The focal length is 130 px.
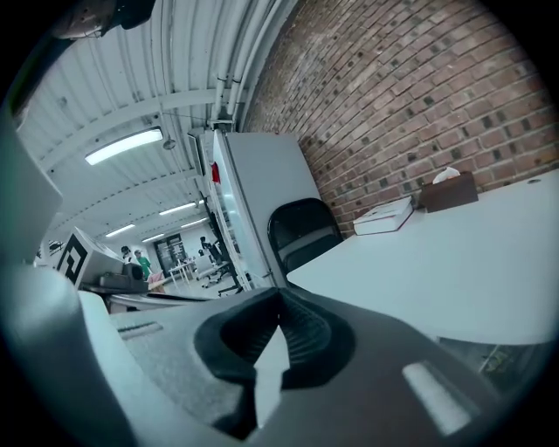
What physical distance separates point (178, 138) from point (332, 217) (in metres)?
2.773

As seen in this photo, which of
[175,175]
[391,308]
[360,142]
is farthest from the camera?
[175,175]

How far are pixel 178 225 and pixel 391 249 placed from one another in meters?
4.337

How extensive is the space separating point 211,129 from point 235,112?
494 millimetres

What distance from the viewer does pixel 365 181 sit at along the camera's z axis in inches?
25.40

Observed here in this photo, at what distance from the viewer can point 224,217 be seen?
113.8cm

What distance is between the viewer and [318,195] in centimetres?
86.7

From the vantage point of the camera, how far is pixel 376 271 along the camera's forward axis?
222 mm

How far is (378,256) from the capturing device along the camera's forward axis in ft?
0.896

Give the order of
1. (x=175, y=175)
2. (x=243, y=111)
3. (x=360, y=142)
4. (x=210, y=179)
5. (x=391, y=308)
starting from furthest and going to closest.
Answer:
(x=175, y=175) → (x=243, y=111) → (x=210, y=179) → (x=360, y=142) → (x=391, y=308)

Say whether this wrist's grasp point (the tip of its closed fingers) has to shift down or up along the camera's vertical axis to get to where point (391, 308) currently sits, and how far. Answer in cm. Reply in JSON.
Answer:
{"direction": "down", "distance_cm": 6.0}

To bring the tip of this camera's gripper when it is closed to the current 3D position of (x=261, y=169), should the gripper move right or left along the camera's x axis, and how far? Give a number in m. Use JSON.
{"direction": "left", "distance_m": 0.099}

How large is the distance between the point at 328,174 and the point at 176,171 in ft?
11.235

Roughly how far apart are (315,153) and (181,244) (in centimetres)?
414.4

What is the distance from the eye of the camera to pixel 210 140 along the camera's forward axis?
1.834m

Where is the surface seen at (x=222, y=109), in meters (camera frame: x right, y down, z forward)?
(-0.782, -1.530, 1.388)

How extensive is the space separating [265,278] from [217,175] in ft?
2.411

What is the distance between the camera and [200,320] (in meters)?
0.051

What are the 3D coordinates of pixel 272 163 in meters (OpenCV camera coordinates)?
(-0.048, -0.355, 0.760)

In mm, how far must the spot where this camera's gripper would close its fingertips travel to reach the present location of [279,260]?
543

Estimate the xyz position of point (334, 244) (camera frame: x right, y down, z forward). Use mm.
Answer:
(334, 132, 767)

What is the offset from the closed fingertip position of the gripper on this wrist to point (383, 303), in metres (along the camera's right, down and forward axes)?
(0.152, 0.061, 0.035)

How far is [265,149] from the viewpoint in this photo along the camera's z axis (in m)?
0.759

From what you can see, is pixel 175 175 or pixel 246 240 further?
pixel 175 175

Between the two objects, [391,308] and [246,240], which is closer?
[391,308]

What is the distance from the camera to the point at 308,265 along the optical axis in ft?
1.312

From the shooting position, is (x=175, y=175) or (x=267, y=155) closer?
(x=267, y=155)
